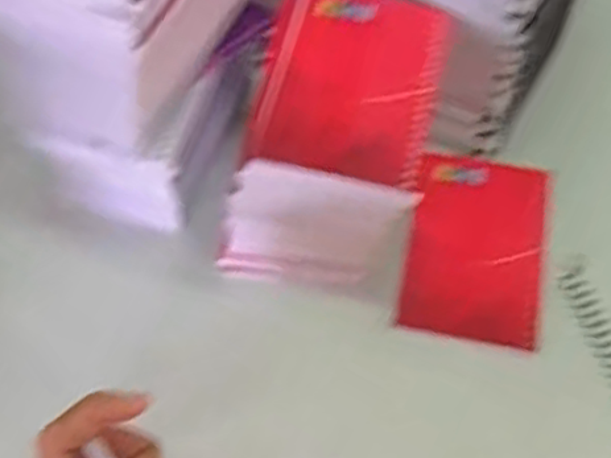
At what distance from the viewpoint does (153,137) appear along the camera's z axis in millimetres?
411

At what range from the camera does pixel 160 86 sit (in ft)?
1.33

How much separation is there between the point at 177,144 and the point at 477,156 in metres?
0.19

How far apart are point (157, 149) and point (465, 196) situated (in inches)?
7.51

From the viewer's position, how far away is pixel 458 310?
0.45m

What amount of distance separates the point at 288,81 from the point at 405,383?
0.577 ft

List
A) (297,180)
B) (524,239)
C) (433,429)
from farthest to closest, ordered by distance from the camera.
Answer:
(524,239) → (433,429) → (297,180)

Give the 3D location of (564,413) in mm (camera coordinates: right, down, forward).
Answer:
(137, 98, 423)

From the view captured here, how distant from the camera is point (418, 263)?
465mm

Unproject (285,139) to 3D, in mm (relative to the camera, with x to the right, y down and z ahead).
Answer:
(-10, -43, 392)

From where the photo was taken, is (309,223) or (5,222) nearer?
(309,223)

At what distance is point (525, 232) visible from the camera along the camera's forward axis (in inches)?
18.97

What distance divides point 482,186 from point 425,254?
0.207ft

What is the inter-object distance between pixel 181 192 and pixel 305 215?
0.09 meters

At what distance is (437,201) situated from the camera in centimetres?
49.1

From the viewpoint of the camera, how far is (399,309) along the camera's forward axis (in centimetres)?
45.1

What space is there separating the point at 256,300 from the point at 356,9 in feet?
0.56

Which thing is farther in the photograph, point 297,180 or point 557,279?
point 557,279

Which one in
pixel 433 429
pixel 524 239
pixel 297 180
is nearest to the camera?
pixel 297 180

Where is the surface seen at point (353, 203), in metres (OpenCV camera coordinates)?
(0.023, -0.012, 0.398)

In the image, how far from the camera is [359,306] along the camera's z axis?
17.78 inches

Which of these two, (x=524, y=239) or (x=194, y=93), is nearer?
(x=194, y=93)

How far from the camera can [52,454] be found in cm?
31.7
